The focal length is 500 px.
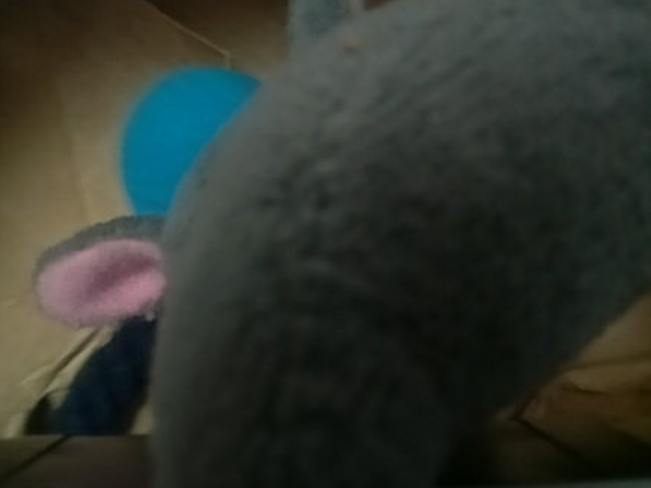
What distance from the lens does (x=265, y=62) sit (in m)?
0.133

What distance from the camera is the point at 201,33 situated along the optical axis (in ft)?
0.433

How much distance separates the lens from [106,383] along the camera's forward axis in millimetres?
121

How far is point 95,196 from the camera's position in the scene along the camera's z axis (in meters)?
0.137

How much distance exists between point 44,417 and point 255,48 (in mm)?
114

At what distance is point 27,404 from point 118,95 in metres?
0.090

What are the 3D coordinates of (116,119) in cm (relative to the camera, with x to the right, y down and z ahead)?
(-5.8, -3.5, 13.6)

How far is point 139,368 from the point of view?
12.1 centimetres

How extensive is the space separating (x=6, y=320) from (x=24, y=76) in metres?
0.074

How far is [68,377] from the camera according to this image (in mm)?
126

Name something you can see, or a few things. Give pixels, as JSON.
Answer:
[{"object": "gray animal", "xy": [448, 265]}, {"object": "pink-lined ear", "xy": [103, 282]}]

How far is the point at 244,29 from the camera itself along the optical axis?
0.132 meters

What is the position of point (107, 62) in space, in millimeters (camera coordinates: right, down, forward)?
(-60, -51, 136)

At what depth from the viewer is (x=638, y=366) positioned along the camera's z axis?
11.6 cm

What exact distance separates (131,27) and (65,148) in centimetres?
3.9
